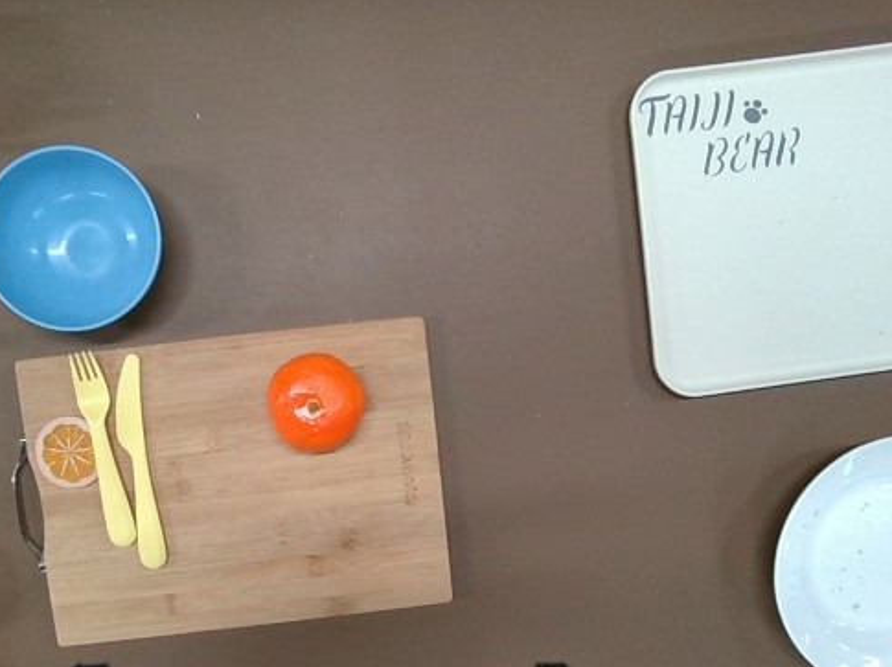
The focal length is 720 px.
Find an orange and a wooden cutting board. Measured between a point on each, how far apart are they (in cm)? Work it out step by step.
Orange: pixel (317, 397), depth ≈ 51.6 cm
Wooden cutting board: pixel (280, 531), depth ≈ 58.1 cm
Difference across the image ≈ 11.4 cm
Depth difference = 58.1 - 51.6 = 6.5 cm
Total distance = sqrt(difference across the image^2 + depth difference^2) = sqrt(11.4^2 + 6.5^2) = 13.1 cm
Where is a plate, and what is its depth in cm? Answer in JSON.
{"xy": [865, 550], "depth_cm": 61.3}
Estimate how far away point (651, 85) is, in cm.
57.4
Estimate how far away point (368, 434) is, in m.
0.576
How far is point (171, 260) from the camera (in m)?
0.572
